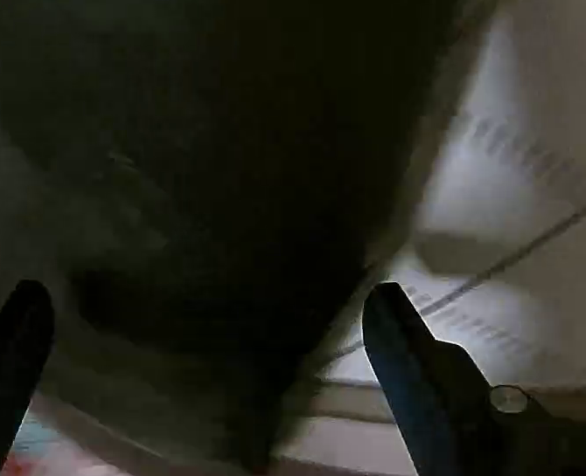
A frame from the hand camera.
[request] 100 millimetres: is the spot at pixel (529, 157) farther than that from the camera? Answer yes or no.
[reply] Yes
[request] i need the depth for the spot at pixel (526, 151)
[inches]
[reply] ~8.2 inches
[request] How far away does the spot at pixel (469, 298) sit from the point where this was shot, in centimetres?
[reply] ~26.0 centimetres
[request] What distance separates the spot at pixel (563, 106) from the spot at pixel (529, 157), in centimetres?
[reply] ~2.7 centimetres
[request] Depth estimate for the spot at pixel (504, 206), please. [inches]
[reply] ~8.9 inches
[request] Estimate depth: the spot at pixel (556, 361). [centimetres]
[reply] ~25.6 centimetres
